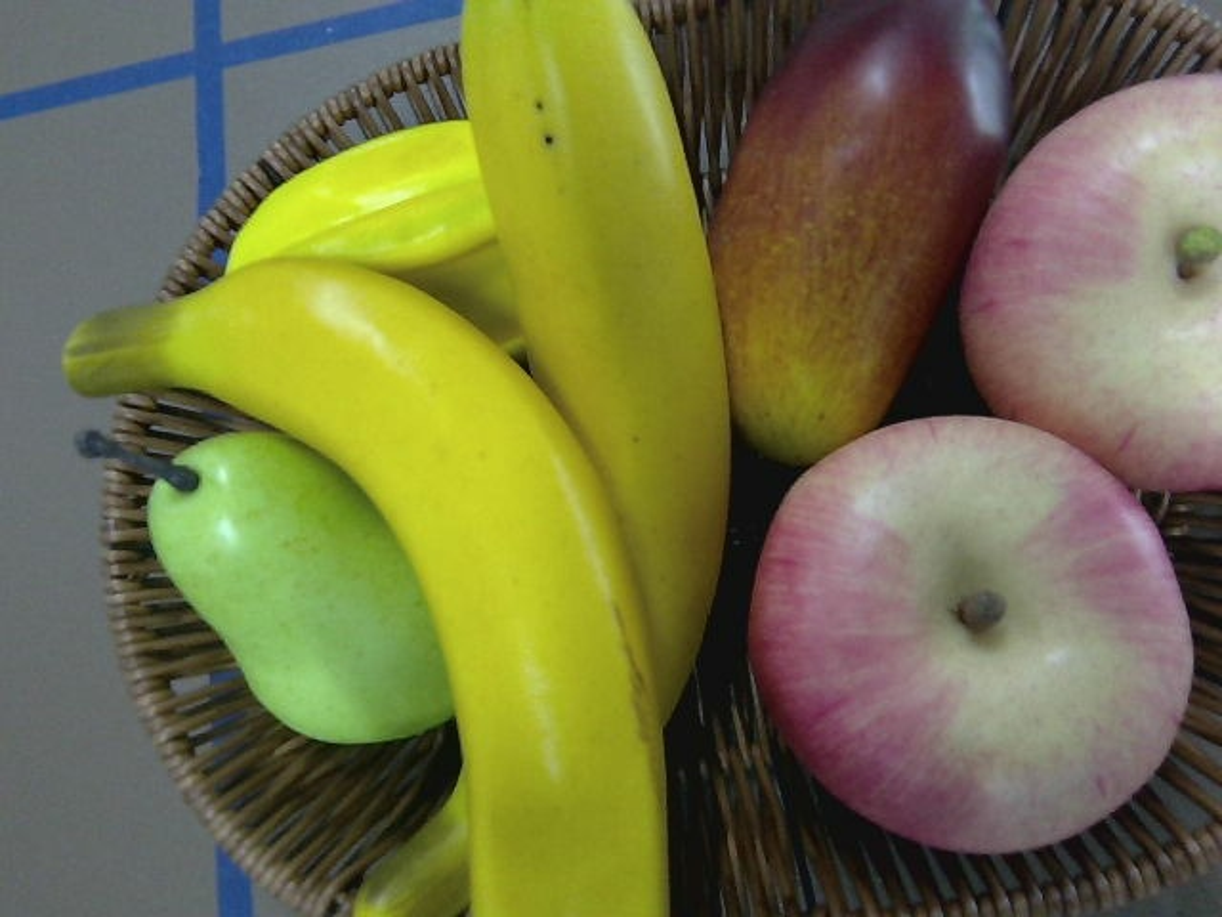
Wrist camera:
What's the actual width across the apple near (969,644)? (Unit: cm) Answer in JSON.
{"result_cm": 7.6}

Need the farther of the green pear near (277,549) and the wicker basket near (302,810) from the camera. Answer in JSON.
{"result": "wicker basket"}

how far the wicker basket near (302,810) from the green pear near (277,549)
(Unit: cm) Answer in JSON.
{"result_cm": 7.6}

